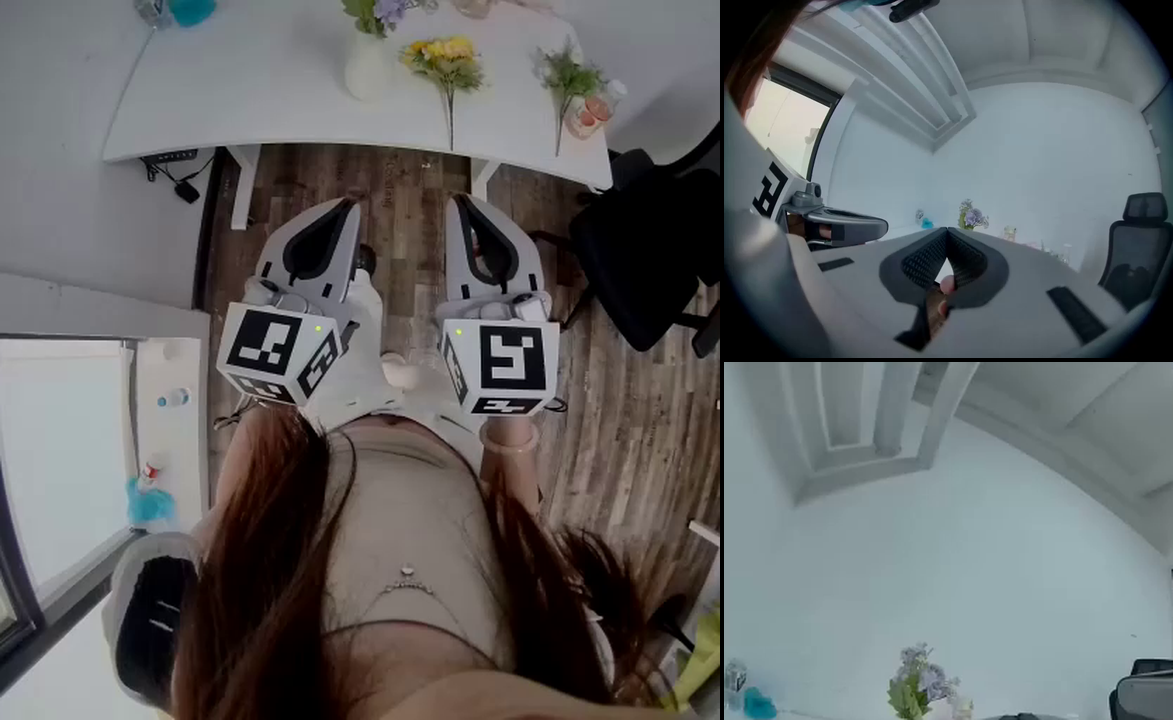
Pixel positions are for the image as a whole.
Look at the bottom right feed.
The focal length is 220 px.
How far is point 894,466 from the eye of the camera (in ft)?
3.931

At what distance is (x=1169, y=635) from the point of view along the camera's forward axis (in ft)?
4.300

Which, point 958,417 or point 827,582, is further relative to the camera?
point 958,417

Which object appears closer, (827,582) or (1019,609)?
(827,582)

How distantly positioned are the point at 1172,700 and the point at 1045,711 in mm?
1155

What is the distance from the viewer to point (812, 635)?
0.791m

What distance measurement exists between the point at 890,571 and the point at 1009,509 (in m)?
0.751

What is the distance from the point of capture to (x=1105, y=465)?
2123mm

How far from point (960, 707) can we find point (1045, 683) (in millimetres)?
542

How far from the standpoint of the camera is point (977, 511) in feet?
3.983

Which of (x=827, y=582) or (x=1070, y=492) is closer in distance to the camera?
(x=827, y=582)

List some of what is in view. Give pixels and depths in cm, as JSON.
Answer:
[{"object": "lilac flowers", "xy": [914, 680], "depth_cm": 38.9}]

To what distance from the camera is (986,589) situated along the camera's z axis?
1041 millimetres

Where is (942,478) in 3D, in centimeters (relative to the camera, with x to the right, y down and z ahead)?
(-3.7, -33.8, 124.5)

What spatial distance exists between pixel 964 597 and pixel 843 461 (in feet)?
2.981

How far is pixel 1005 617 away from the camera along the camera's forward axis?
3.279 ft

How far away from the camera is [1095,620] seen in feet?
3.718

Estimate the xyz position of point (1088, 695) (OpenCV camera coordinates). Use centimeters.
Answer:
(80.5, 91.4, 90.1)
